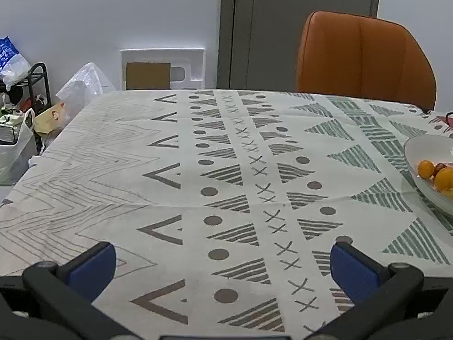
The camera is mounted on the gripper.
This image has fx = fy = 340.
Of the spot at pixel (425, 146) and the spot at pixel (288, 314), the spot at pixel (288, 314) is lower.
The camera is 22.2 centimeters above the table.
